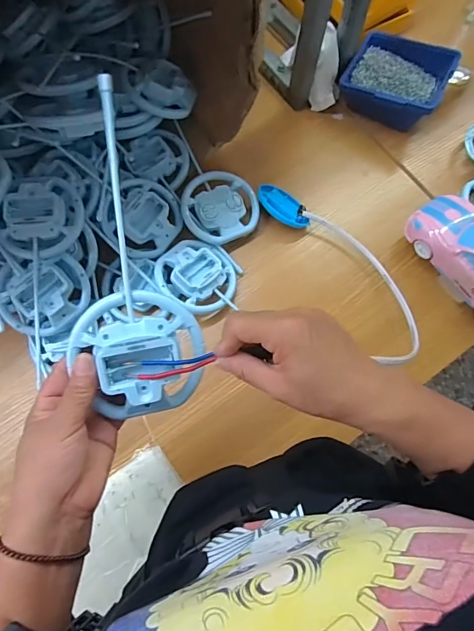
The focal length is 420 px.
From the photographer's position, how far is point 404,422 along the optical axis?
26.8 centimetres

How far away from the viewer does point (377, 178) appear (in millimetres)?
619

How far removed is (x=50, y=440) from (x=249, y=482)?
16.1 centimetres

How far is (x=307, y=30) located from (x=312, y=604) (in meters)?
0.60

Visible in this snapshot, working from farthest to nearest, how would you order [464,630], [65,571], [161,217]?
1. [161,217]
2. [65,571]
3. [464,630]

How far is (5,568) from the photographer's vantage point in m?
0.27

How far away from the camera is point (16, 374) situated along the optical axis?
21.58 inches

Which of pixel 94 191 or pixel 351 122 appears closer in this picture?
pixel 94 191

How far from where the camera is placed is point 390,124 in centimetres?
61.0

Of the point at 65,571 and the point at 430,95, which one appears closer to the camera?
the point at 65,571

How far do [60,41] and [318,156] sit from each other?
39.2 centimetres

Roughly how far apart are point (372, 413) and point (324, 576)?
125 mm

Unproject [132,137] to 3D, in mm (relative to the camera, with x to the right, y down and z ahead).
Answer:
(-142, -243, 569)

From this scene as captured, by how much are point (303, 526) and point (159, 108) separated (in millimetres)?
514

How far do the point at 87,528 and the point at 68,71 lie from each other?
0.51m

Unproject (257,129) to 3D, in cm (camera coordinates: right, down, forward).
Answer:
(3.1, -28.9, 64.6)

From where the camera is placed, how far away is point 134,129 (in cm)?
56.3

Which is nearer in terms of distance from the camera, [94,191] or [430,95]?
[94,191]

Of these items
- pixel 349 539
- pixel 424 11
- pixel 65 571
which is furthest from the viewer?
pixel 424 11

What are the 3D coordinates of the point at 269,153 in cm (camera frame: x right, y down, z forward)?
(5.0, -25.3, 65.2)

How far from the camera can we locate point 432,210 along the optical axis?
52.0 cm

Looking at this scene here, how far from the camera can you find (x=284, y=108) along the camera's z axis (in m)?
0.64

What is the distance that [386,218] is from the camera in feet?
1.95
